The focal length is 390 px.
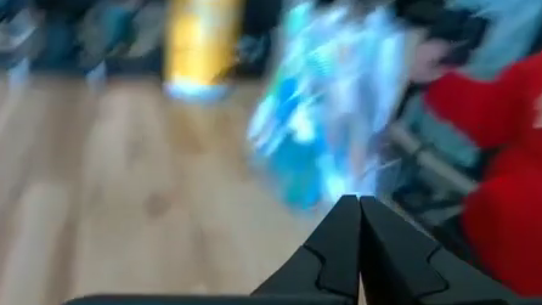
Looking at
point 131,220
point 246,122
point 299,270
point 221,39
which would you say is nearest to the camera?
point 299,270

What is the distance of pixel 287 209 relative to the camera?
373 millimetres

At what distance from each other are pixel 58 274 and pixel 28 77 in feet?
1.237

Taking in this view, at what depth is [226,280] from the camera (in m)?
0.291

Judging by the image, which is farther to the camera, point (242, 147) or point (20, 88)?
point (20, 88)

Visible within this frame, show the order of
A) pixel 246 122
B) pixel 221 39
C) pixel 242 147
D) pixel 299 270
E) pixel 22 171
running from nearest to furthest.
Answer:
pixel 299 270, pixel 22 171, pixel 242 147, pixel 246 122, pixel 221 39

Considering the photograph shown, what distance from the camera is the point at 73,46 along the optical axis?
0.665m

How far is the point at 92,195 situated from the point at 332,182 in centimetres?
22.6

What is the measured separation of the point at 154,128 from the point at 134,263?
0.704 feet

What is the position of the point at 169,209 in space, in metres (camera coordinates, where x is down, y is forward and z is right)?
(0.050, 0.355, -0.086)

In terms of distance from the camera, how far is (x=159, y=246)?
12.42 inches

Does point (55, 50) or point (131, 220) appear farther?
point (55, 50)

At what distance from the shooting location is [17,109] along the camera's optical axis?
47.8 cm

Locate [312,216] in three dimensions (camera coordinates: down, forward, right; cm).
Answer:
(6.0, 36.6, 4.0)

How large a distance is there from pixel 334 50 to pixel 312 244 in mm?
319

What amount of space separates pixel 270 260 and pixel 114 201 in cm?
14.7

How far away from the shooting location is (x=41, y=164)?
1.289 ft

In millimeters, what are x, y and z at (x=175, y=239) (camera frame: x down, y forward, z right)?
(70, 324, -74)

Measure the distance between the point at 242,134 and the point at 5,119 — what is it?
25.2 centimetres

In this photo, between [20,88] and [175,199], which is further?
[20,88]

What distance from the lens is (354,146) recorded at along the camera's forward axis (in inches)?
15.43

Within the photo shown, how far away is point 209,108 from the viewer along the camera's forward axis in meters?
0.546

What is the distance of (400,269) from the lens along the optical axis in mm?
64
